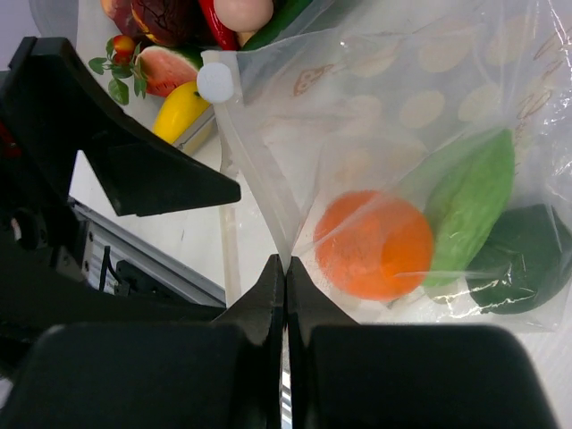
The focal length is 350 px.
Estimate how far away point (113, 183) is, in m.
0.193
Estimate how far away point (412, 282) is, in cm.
23.6
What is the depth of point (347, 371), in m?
0.032
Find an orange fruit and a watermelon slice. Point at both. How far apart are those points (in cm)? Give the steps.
Orange fruit: at (374, 256), depth: about 23.3 cm
Watermelon slice: at (170, 67), depth: about 39.7 cm
Gap in the image plane: about 27.6 cm
Depth gap = 39.7 - 23.3 = 16.4 cm
Straight-line distance = sqrt(gap in the image plane^2 + depth gap^2) = sqrt(27.6^2 + 16.4^2) = 32.1 cm
